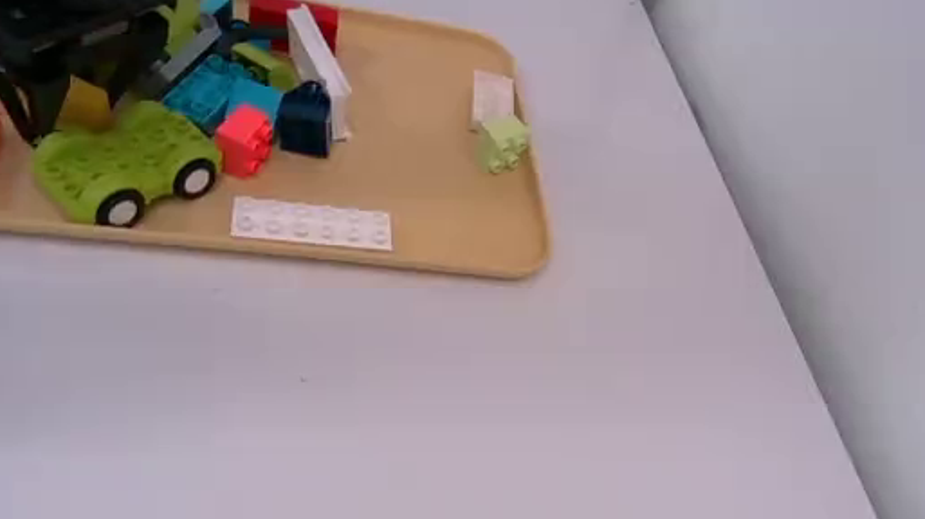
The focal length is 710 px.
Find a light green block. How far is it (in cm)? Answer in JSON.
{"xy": [503, 137], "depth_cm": 49.9}
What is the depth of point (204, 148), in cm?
42.4
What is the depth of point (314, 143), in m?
0.469
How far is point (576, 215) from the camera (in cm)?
52.2
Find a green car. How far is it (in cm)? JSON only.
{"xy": [103, 175], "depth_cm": 39.4}
